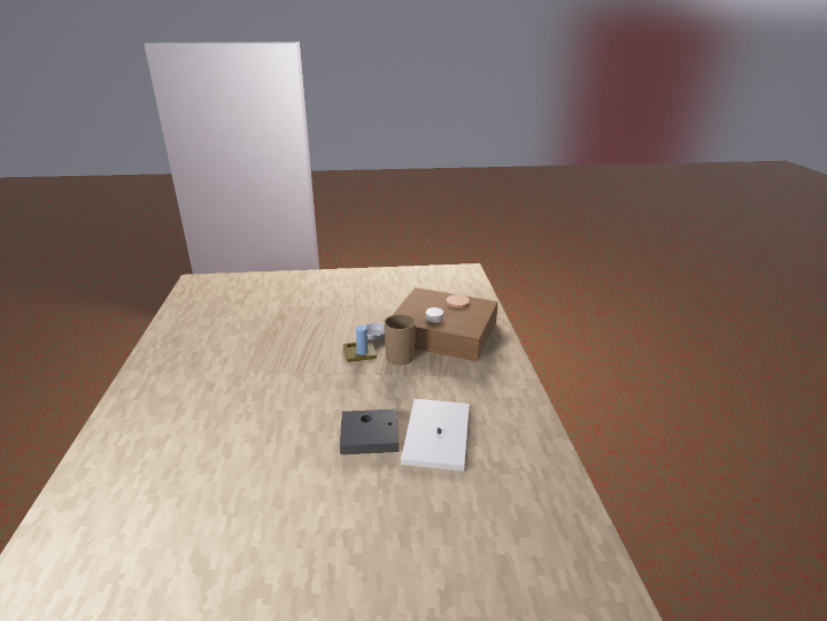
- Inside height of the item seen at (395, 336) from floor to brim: 0.079 metres
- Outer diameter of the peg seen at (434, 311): 0.037 metres
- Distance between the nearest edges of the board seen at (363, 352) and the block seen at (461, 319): 0.032 metres
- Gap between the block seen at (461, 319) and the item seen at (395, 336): 0.009 metres
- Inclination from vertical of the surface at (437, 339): 0 deg
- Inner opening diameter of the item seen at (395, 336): 0.055 metres
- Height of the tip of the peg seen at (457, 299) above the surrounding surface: 0.007 metres
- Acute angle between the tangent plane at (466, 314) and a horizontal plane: 0 deg
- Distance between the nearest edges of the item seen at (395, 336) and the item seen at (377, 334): 0.040 metres
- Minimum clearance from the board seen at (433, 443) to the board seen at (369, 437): 0.007 metres
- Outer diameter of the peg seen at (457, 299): 0.051 metres
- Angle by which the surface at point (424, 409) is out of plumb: 90 deg
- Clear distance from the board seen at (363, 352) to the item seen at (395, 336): 0.018 metres
